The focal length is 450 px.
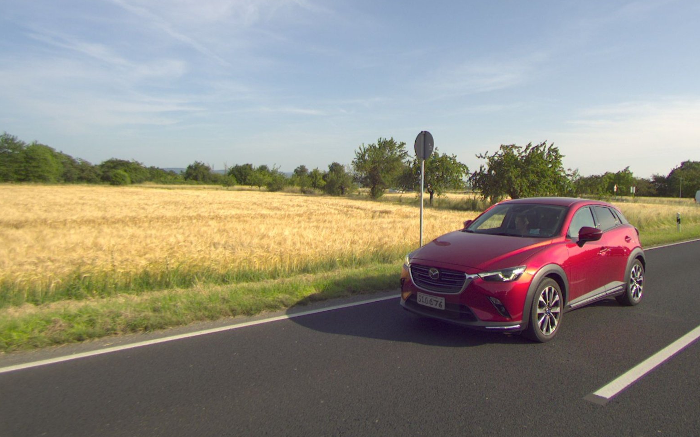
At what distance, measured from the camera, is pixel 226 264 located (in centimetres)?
969

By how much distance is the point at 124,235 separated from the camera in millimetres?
12264

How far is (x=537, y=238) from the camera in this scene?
197 inches

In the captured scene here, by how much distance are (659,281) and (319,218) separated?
13273mm

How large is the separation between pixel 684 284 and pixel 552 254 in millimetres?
4697

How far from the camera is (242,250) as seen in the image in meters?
10.3

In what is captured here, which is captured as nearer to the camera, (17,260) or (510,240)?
(510,240)

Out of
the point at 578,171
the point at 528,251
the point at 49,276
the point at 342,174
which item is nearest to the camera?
the point at 528,251

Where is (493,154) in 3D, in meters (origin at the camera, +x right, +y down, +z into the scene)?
(11.82, -5.03, 36.00)

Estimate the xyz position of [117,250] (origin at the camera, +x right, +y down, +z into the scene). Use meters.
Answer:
(-4.89, 0.64, 9.83)

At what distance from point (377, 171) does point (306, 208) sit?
24313 millimetres

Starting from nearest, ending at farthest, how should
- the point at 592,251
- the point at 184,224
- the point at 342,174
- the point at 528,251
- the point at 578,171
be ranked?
1. the point at 528,251
2. the point at 592,251
3. the point at 184,224
4. the point at 578,171
5. the point at 342,174

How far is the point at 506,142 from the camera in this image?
33313mm

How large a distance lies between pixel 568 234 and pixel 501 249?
0.90m

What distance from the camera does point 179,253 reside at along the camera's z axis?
31.4 feet

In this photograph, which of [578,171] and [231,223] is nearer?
[231,223]

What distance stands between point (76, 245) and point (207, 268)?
2.95 metres

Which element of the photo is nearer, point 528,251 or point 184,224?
point 528,251

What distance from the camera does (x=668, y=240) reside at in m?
15.2

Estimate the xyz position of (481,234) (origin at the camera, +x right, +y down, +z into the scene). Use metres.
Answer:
(1.65, 0.19, 5.54)

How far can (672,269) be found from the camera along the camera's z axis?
360 inches

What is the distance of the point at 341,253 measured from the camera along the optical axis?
457 inches

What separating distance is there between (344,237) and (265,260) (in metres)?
3.51
